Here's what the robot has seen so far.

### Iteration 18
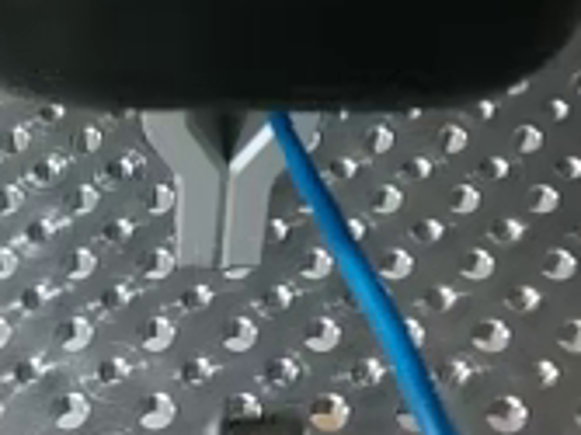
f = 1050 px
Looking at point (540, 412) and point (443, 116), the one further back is point (443, 116).
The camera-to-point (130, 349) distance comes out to 25.2 cm.
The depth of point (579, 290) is 27.4 cm.
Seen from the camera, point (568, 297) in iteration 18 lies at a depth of 27.3 cm.

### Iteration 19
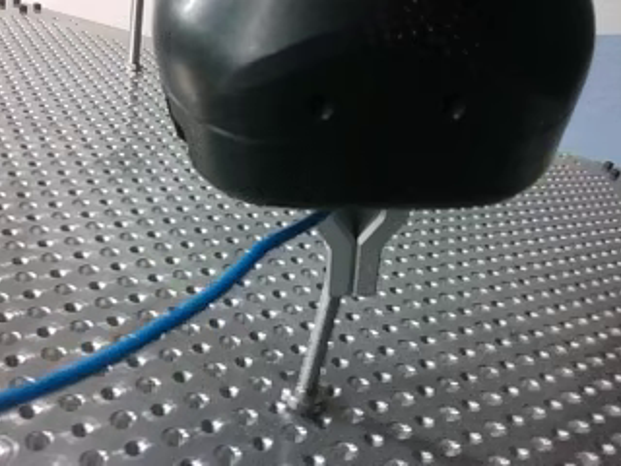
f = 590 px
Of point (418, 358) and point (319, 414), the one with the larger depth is point (418, 358).
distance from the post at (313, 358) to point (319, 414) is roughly 2.6 cm
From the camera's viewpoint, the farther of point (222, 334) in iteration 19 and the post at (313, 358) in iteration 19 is point (222, 334) in iteration 19.

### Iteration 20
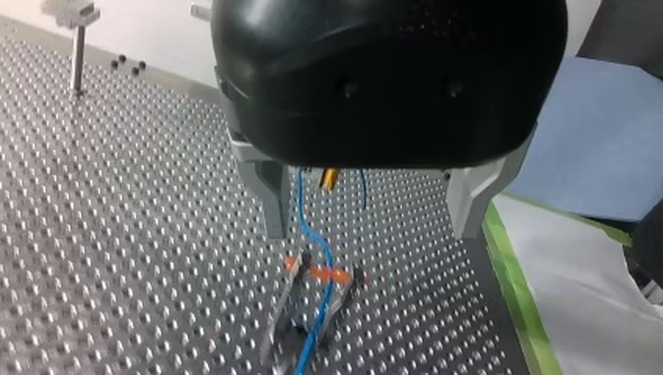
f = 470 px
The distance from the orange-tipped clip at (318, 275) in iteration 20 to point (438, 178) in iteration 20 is 36.3 cm.
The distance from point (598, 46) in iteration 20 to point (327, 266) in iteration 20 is 100.0 cm.

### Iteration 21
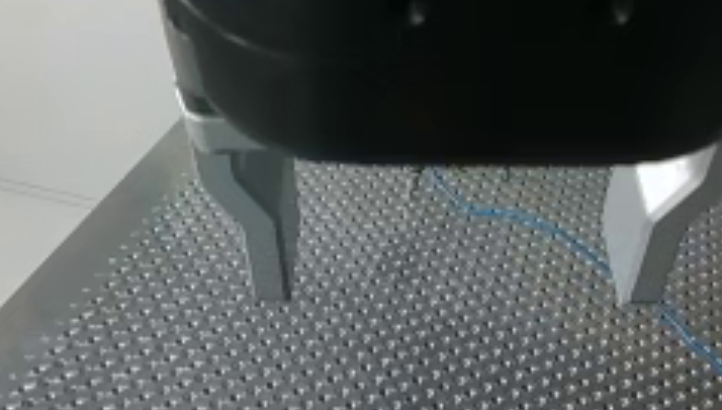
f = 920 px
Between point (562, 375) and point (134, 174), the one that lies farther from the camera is point (134, 174).
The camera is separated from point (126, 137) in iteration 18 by 28.9 cm.
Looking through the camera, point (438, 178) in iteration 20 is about 75.5 cm away.
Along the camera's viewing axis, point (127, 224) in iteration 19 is 34.0 cm out.
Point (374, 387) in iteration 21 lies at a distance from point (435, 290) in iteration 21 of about 12.6 cm.
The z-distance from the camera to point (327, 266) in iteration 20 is 46.7 cm.
